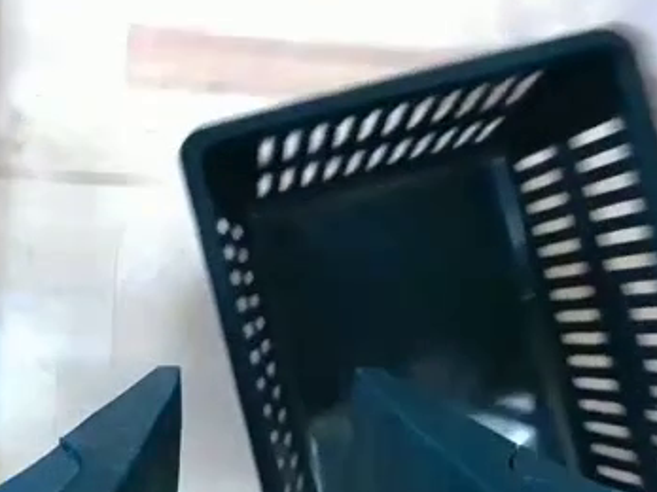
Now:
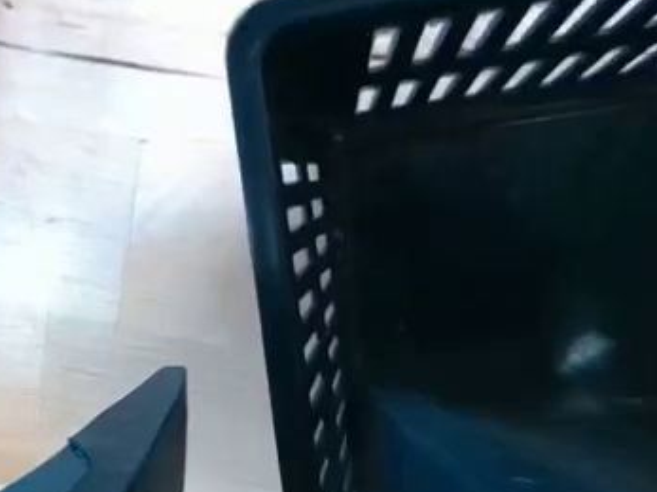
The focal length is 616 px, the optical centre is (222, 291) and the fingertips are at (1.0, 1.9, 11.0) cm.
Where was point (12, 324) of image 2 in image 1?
[31, 372]
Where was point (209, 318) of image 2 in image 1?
[178, 352]
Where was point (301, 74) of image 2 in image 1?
[225, 170]
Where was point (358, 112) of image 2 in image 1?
[260, 195]
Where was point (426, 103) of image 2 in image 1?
[300, 185]
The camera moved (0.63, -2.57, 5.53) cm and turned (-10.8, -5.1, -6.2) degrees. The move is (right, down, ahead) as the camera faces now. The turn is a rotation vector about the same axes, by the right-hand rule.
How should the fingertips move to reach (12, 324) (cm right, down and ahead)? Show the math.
Match in image 1: (31, 372)
Lens distortion: small
Corrected for the turn = (31, 372) rotated by (10.8, 5.1, 6.2) degrees = (89, 237)
Shift in y = 237 − 324 = -87 px
Pixels from centre = 237 − 291 = -54 px
Depth = (focal length × move down − pixels from centre × move ahead) / shift = (616 × (-2.57) − (-54) × 5.53) / (-87) = (-1583.12 − (-298.62)) / (-87) = -1284.5 / (-87) = 14.8 cm
Right of the camera = (x − centre x) × depth / focal length = (12 − 222) × 14.8 / 616 = -5.0 cm
Down from the camera = (y − centre y) × depth / focal length = (324 − 291) × 14.8 / 616 = 0.8 cm
Offset = (right, down, depth) − fingertips = (-5.0, 0.8, 14.8) − (1.0, 1.9, 11.0) = (-6.0, -1.1, 3.8) cm
Between the fingers? no
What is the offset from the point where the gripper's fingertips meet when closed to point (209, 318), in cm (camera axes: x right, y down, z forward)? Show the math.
Match in image 1: (178, 352)
Lens distortion: small
Corrected for the turn = (178, 352) rotated by (10.8, 5.1, 6.2) degrees = (233, 234)
Shift in y = 234 − 318 = -84 px
Pixels from centre = 234 − 291 = -57 px
Depth = (focal length × move down − pixels from centre × move ahead) / shift = (616 × (-2.57) − (-57) × 5.53) / (-84) = (-1583.12 − (-315.21)) / (-84) = -1267.91 / (-84) = 15.1 cm
Right of the camera = (x − centre x) × depth / focal length = (209 − 222) × 15.1 / 616 = -0.3 cm
Down from the camera = (y − centre y) × depth / focal length = (318 − 291) × 15.1 / 616 = 0.7 cm
Offset = (right, down, depth) − fingertips = (-0.3, 0.7, 15.1) − (1.0, 1.9, 11.0) = (-1.3, -1.2, 4.1) cm
Between the fingers? no
